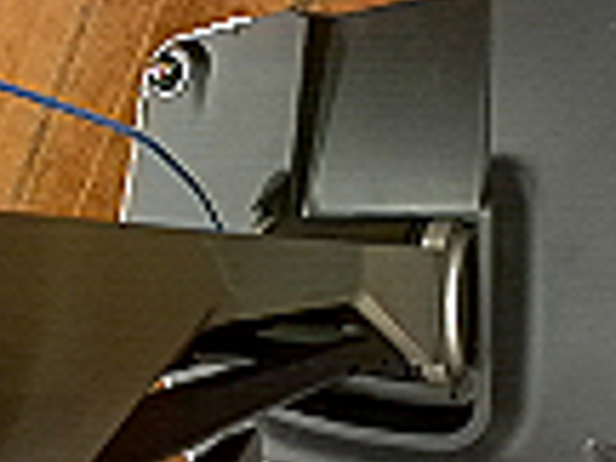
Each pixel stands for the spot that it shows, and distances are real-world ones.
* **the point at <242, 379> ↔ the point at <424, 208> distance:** 28.8 cm
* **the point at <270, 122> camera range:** 52.6 cm
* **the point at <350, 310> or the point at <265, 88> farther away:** the point at <265, 88>
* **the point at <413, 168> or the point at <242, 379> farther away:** the point at <413, 168>
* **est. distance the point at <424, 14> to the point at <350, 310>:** 35.5 cm
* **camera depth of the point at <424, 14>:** 50.8 cm
